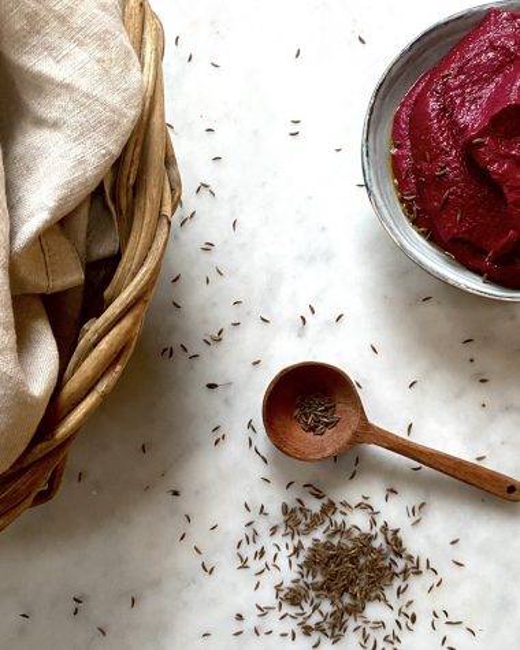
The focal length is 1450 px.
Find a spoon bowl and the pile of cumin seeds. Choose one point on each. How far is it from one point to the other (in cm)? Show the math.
Spoon bowl: pixel (308, 386), depth: about 62.7 cm
Pile of cumin seeds: pixel (335, 575), depth: about 62.4 cm
Difference across the image: about 8.2 cm
Depth difference = 62.7 - 62.4 = 0.3 cm
Total distance = sqrt(difference across the image^2 + depth difference^2) = sqrt(8.2^2 + 0.3^2) = 8.2 cm
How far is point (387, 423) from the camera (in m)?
0.628
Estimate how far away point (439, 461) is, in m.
0.615
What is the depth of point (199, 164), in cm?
63.4
